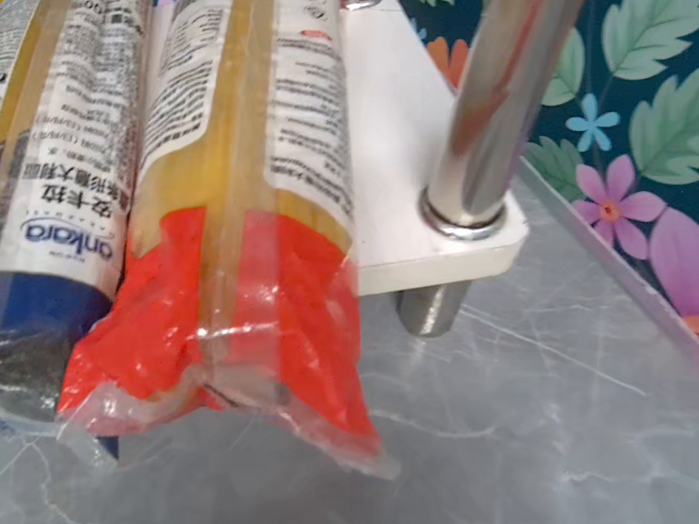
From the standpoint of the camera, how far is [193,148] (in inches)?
5.59

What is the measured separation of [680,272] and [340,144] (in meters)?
0.239

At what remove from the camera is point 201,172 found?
0.134 m

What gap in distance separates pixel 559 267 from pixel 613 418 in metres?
0.074

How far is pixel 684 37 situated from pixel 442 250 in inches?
7.94

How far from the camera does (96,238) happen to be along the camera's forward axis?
13.8 cm

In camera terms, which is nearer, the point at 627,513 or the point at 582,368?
the point at 627,513

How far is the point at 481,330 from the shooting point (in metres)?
0.250

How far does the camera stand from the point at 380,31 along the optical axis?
0.269 metres

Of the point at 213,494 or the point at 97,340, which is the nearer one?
the point at 97,340

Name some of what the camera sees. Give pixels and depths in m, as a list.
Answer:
- chrome shelf post [497,89]: 0.155 m

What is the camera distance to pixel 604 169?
13.81 inches

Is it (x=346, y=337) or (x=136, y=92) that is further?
(x=136, y=92)

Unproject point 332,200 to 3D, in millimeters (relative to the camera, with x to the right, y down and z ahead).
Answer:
(-6, -16, 144)

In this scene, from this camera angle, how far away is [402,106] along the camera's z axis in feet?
0.764

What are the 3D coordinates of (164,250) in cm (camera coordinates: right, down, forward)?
(-4.7, -0.3, 11.9)

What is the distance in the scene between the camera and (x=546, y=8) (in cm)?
14.0

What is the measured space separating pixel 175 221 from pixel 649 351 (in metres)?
0.221
